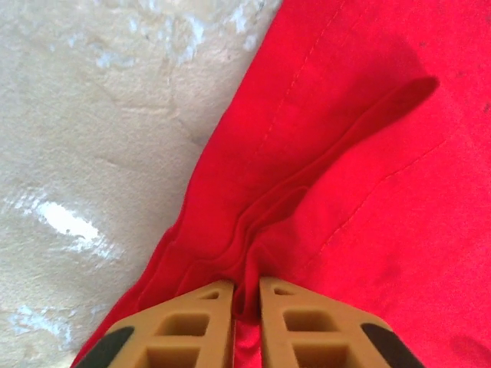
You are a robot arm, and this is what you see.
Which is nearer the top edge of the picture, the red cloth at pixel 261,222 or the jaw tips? the red cloth at pixel 261,222
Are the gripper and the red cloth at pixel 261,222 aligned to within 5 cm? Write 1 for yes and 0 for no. 1
